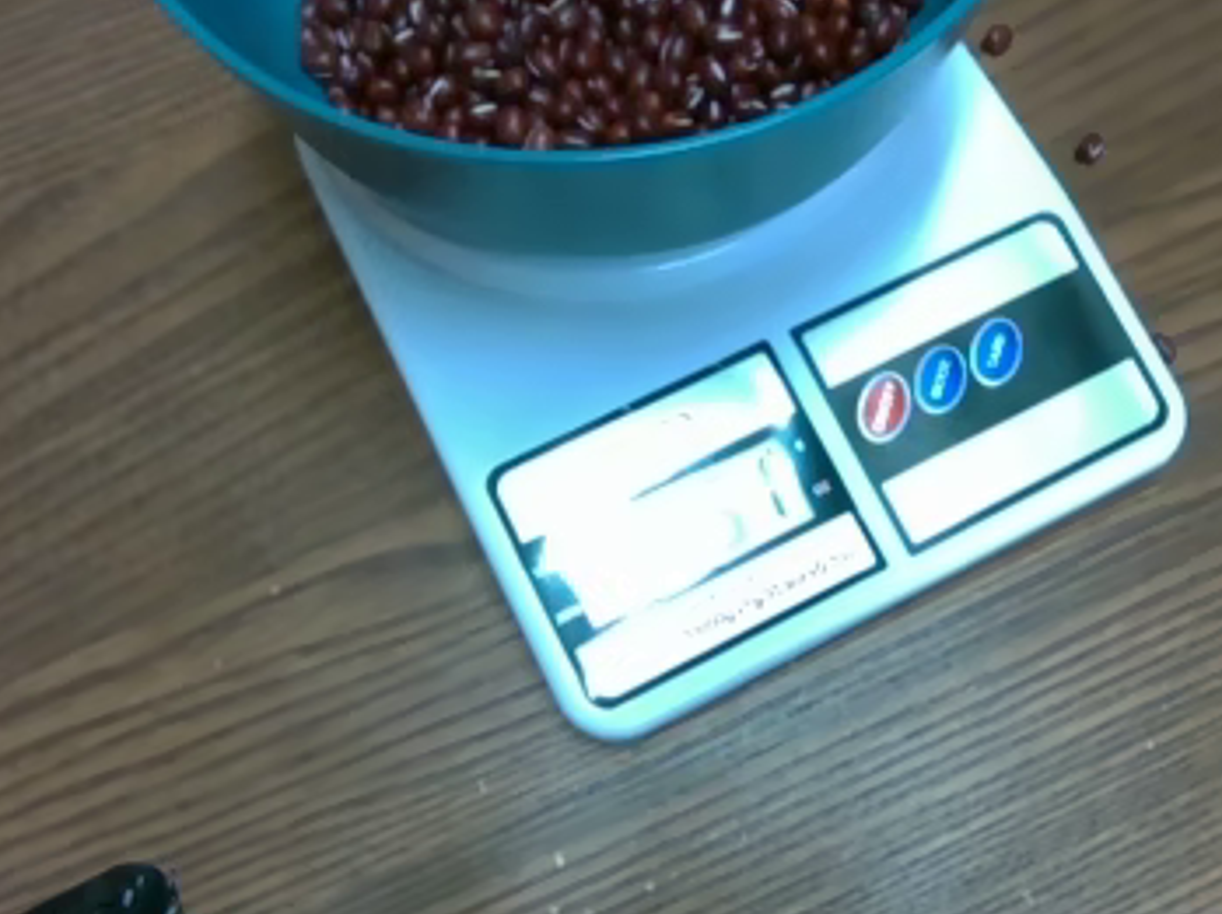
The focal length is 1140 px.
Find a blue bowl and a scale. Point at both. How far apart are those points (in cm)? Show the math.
Blue bowl: at (653, 197), depth: about 19.4 cm
Scale: at (761, 421), depth: about 24.5 cm
Offset in the image plane: about 3.9 cm
Depth offset = 24.5 - 19.4 = 5.1 cm
Total distance = sqrt(offset in the image plane^2 + depth offset^2) = sqrt(3.9^2 + 5.1^2) = 6.4 cm
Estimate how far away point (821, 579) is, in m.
0.239
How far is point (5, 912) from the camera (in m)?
0.233
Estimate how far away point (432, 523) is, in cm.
25.8
